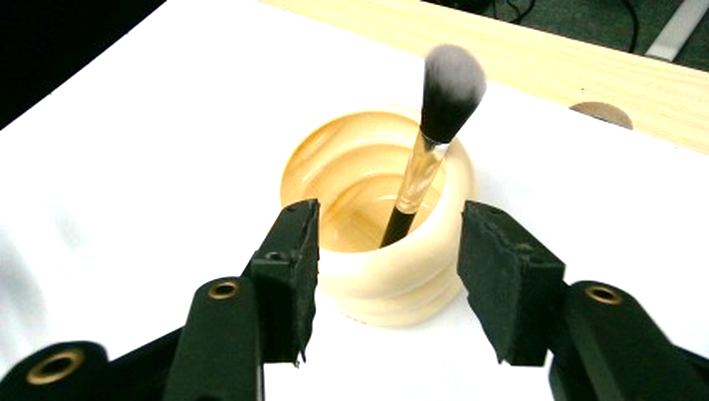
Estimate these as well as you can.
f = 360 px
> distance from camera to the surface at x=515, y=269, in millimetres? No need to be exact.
It's 72 millimeters away.
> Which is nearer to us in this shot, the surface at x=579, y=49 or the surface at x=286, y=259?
The surface at x=286, y=259.
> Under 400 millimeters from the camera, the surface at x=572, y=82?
Yes
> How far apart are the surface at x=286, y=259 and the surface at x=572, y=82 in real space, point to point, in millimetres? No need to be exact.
Just about 325 millimeters.
